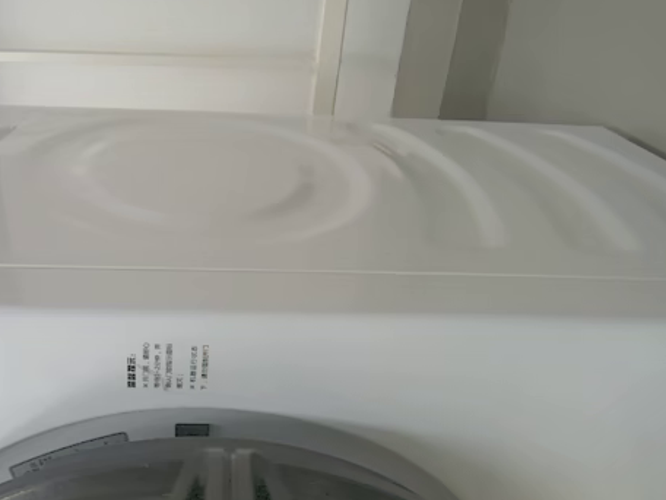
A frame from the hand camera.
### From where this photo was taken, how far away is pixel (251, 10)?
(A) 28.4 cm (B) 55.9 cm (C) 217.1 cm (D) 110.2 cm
(D)

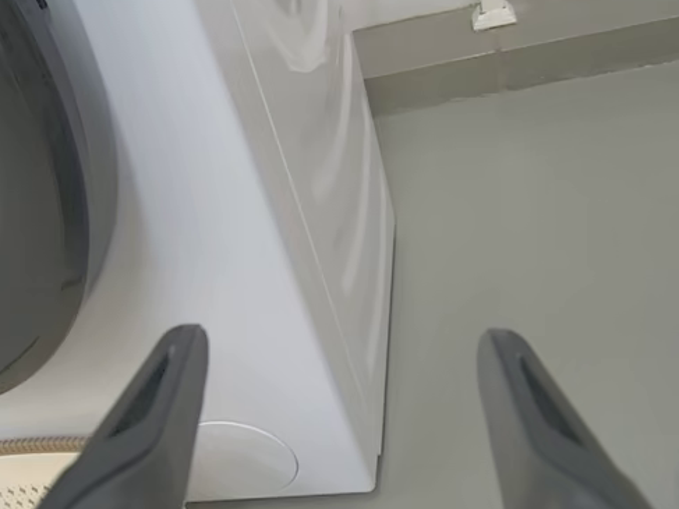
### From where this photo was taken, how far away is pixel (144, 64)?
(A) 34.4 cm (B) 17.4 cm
(A)

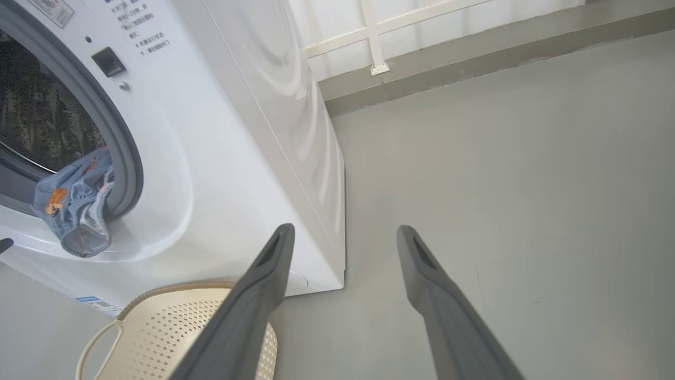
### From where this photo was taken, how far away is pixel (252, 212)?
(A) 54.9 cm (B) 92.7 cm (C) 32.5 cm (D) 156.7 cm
(C)

